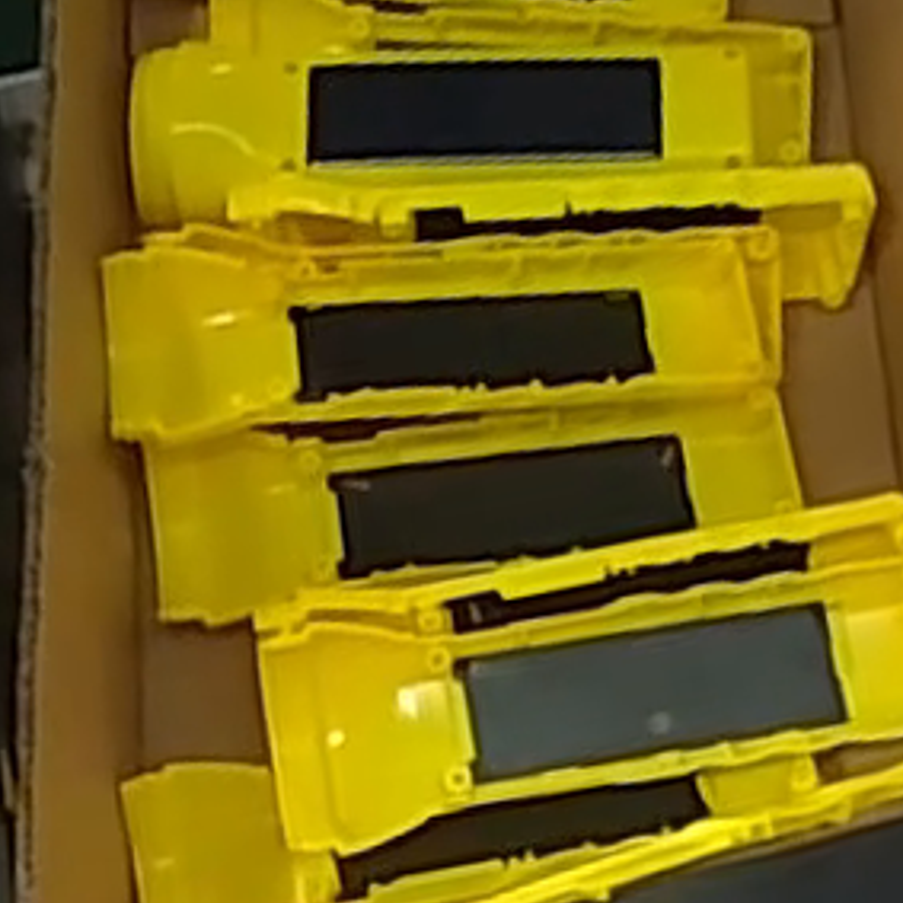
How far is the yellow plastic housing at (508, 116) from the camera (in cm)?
54.1
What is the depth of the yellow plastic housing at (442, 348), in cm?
51.9
